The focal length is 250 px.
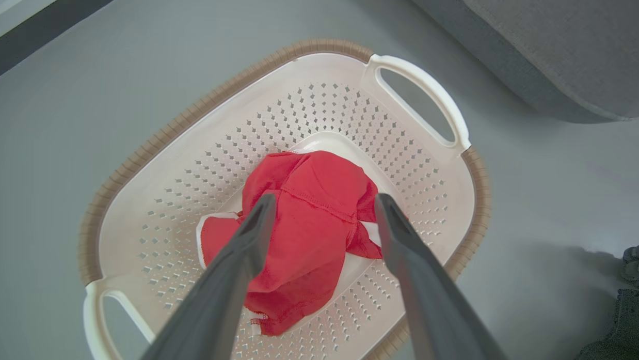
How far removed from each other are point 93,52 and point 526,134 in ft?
2.287

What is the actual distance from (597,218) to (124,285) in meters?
0.643

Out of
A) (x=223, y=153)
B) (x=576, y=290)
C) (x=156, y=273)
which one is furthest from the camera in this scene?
(x=576, y=290)

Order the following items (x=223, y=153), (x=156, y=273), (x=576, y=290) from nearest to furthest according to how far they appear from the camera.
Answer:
1. (x=156, y=273)
2. (x=223, y=153)
3. (x=576, y=290)

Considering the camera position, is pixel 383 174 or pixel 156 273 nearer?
pixel 156 273

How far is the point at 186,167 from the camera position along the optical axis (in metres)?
0.263

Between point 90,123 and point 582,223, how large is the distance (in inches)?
30.42

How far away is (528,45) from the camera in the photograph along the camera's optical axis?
27.6 cm

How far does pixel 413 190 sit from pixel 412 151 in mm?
48

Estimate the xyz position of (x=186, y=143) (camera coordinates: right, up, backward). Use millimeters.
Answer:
(-128, 35, -243)

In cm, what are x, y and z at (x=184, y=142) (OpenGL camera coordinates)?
(-12.9, 3.5, -24.2)

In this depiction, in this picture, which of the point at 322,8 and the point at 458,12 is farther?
the point at 322,8

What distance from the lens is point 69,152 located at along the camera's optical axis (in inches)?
13.64

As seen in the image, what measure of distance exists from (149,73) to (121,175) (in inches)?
9.81

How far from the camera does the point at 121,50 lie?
15.15 inches

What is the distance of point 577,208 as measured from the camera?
37.2 cm

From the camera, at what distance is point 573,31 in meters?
0.236

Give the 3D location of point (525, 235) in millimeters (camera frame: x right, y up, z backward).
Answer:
(324, -86, -371)

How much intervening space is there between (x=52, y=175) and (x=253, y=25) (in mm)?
370

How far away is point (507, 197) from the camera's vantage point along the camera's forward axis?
38.0cm

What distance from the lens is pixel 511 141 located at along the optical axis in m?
0.395

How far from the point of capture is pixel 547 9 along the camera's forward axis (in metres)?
0.240
